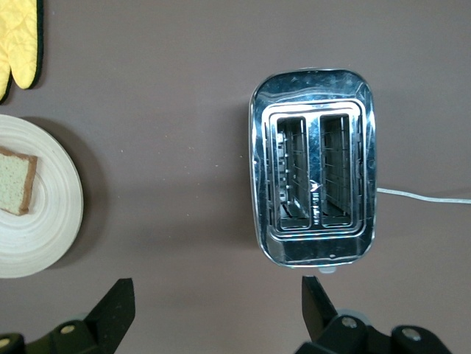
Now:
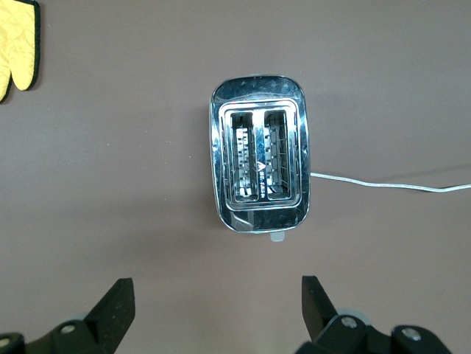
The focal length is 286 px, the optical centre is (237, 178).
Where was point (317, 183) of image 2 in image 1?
hidden
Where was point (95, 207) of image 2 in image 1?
[107, 223]
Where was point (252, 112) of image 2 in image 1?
[304, 116]
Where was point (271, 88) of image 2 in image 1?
[331, 85]
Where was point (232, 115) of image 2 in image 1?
[278, 120]
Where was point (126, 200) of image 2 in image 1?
[142, 215]
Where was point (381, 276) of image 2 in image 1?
[441, 308]
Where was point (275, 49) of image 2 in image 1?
[320, 36]
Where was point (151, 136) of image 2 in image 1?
[171, 141]
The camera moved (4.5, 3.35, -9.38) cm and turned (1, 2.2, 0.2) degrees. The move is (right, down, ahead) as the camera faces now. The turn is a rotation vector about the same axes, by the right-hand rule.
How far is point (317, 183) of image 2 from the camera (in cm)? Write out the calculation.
Same point in image 1: hidden, so can't triangulate
Estimated depth ≈ 63.0 cm
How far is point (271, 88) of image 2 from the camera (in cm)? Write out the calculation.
Same point in image 1: (331, 85)
Lens distortion: small
Without the rotation = (331, 85) rotated by (-1, -2.2, -0.2) degrees = (318, 91)
Shift in x = 318 − 271 = 47 px
Pixels from centre = 318 − 237 = 81 px
Depth = (focal length × move right − pixels from centre × move ahead) ÷ shift = (286 × 4.5 − 81 × (-9.38)) ÷ 47 = (1287 − (-759.78)) ÷ 47 = 2046.78 ÷ 47 = 43.5 cm
